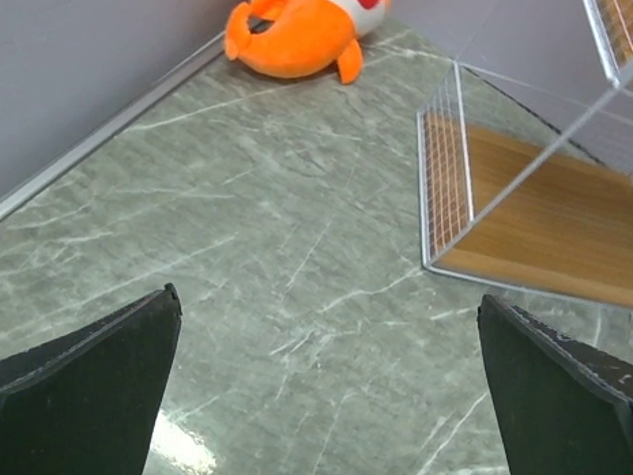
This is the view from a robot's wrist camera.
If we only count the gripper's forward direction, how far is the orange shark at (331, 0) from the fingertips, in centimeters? The orange shark at (331, 0) is 43.0 cm ahead.
